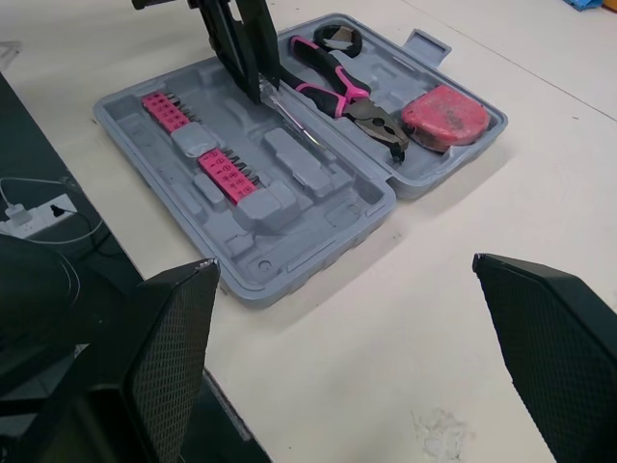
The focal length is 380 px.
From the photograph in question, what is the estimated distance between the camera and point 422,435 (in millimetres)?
185

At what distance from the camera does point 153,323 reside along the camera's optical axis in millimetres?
65

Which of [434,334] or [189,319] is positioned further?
[434,334]

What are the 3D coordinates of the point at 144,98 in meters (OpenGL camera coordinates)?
(-0.129, 0.102, -0.289)

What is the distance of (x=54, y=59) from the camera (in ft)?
1.10

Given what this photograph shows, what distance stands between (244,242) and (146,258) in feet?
0.20

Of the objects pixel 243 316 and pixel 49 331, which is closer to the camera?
pixel 243 316

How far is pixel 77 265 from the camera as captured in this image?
1.386 ft

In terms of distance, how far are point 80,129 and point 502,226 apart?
1.041 feet

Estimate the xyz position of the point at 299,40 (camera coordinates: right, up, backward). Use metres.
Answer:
(-0.012, 0.170, -0.338)

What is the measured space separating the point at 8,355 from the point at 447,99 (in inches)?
17.47

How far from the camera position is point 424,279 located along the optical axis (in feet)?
0.76

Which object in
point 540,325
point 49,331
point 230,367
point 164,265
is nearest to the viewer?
point 540,325

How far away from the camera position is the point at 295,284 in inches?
8.43

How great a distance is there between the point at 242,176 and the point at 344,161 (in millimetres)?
70

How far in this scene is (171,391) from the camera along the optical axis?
6.8 centimetres

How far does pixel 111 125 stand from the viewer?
0.27 m

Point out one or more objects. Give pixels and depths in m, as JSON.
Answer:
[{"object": "open tool case", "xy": [318, 247], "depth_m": 0.217}]
